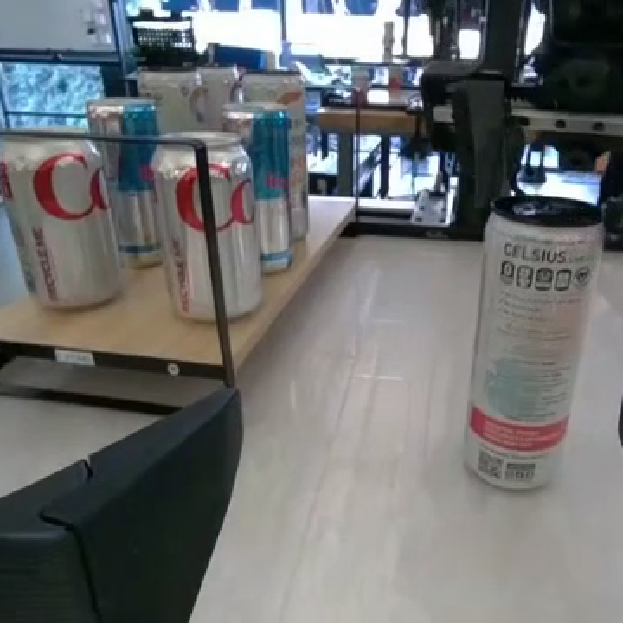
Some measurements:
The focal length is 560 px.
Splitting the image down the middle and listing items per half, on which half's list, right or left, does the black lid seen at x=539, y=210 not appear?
left
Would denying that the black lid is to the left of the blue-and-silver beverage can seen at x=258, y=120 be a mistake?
no
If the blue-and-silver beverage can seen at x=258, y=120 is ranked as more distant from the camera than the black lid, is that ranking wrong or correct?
correct
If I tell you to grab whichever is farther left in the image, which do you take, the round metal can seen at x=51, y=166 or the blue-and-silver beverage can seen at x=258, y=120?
the round metal can
